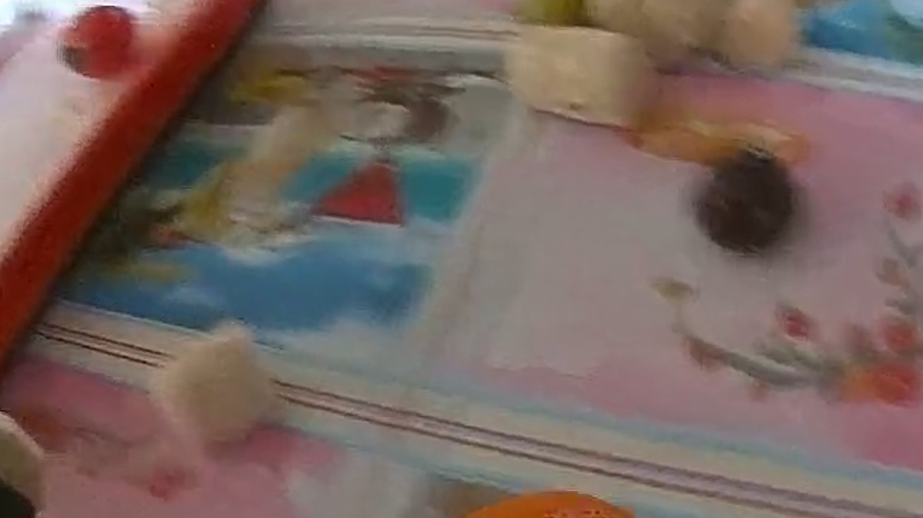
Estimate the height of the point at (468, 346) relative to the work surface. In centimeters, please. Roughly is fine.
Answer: 0
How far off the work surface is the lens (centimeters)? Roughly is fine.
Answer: 17
